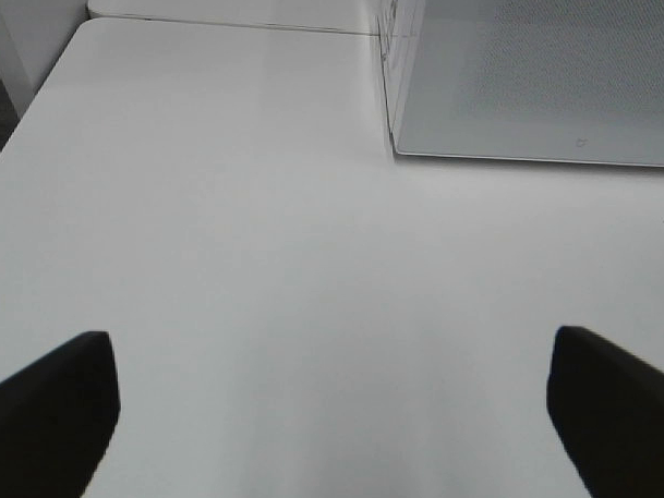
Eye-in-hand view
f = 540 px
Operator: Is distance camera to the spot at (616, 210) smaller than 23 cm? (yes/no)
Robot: no
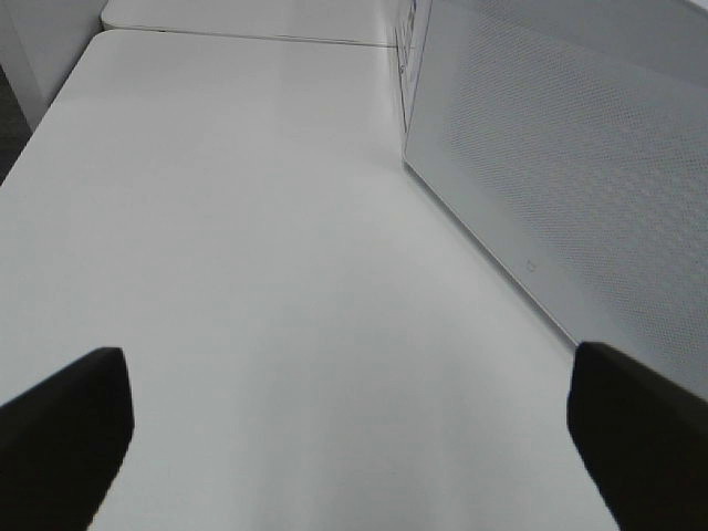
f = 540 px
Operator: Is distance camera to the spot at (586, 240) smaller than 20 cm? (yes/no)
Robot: no
